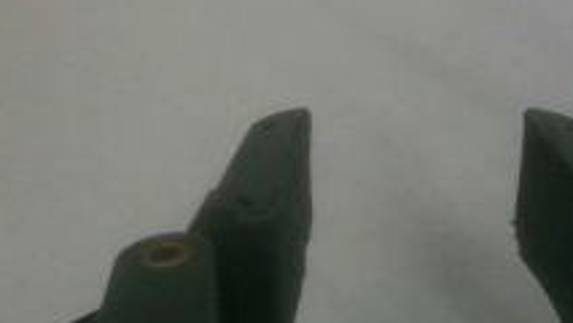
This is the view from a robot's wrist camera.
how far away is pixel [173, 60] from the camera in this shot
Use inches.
approx. 6.8 inches

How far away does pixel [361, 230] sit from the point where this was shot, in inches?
approx. 5.6 inches

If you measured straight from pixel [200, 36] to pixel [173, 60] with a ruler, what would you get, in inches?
approx. 0.4 inches

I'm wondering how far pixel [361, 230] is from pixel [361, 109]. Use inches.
approx. 1.3 inches

